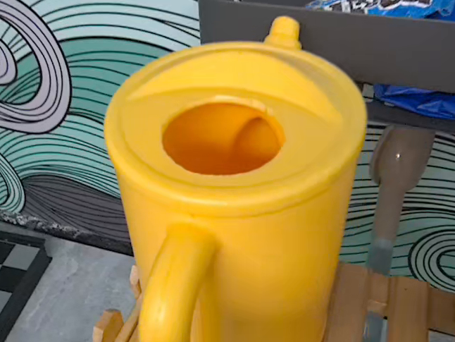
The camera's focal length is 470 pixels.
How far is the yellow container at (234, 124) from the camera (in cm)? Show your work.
Real span ≈ 8.0 cm
Opposite edges: (131, 241), (347, 206)
Apparent span = √((347 − 131)² + (241 − 206)²) = 219 px
Distance = focal length × real span / apparent span = 470 × 8.0 / 219 = 17.2 cm
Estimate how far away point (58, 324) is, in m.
0.581
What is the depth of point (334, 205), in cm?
16.6
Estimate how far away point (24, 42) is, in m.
0.549
